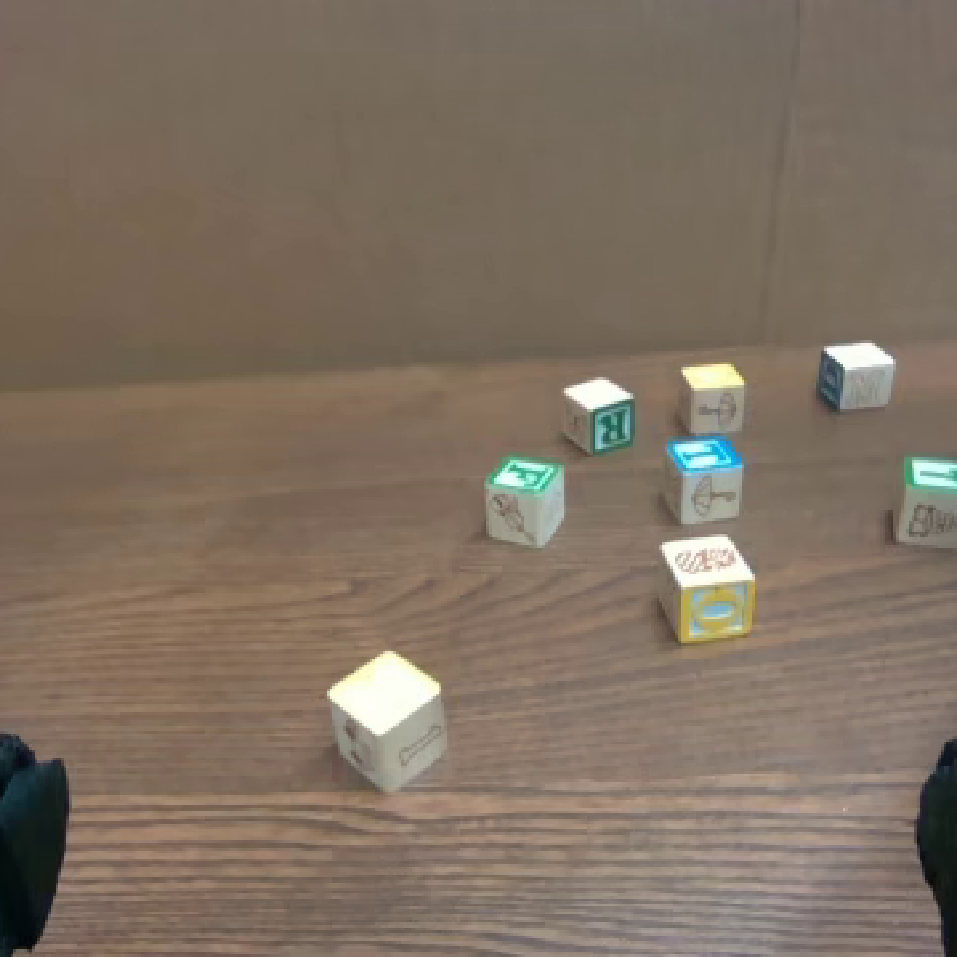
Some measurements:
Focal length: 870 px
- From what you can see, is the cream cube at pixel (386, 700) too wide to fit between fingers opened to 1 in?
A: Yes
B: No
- A
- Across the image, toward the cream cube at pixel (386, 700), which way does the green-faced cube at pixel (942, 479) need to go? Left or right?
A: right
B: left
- B
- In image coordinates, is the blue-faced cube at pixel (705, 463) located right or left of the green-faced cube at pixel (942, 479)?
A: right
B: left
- B
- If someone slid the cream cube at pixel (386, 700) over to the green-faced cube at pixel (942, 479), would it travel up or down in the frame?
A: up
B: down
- A
